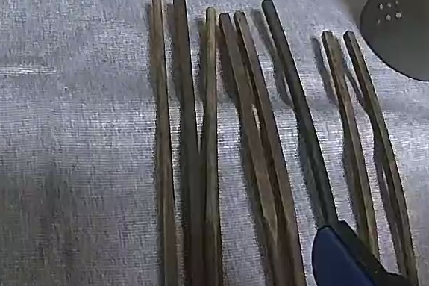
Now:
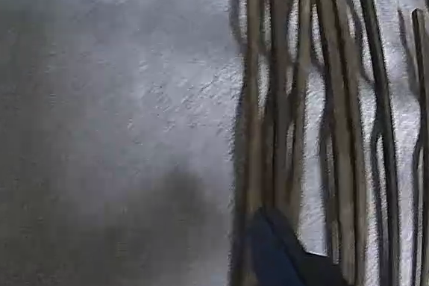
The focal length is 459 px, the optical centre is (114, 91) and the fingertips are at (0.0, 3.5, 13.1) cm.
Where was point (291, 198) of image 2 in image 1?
[207, 206]
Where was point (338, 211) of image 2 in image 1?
[261, 214]
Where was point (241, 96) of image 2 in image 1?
[156, 130]
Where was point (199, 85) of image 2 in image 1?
[117, 126]
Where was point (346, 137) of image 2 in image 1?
[261, 151]
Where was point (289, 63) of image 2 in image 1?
[198, 98]
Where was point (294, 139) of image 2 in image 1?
[206, 157]
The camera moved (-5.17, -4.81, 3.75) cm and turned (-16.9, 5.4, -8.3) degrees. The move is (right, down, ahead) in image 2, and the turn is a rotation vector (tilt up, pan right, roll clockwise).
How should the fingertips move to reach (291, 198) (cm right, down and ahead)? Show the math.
In image 1: (207, 206)
Lens distortion: noticeable, but triangulation still works here
Without the rotation = (207, 206) rotated by (16.9, -5.4, 8.3) degrees = (153, 77)
Parallax in x = 153 - 291 = -138 px
Pixels from centre = 153 - 114 = 39 px
Depth = (focal length * move right - pixels from centre * move ahead) / parallax = (459 * (-5.17) - 39 * 3.75) / (-138) = (-2373.03 - 146.25) / (-138) = -2519.28 / (-138) = 18.3 cm
Right of the camera ~ 7.6 cm
Down from the camera ~ 4.6 cm
Offset = (right, down, depth) - fingertips = (7.6, 4.6, 18.3) - (0.0, 3.5, 13.1) = (7.6, 1.1, 5.2) cm
Would closing now pinch that exact spot? no
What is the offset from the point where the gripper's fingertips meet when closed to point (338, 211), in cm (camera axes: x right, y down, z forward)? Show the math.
In image 1: (261, 214)
Lens distortion: too large to triangulate
Estimated depth ~ 18.1 cm
Right of the camera ~ 9.9 cm
Down from the camera ~ 5.3 cm
Offset = (right, down, depth) - fingertips = (9.9, 5.3, 18.1) - (0.0, 3.5, 13.1) = (9.9, 1.8, 5.0) cm
Would closing now pinch that exact spot? no
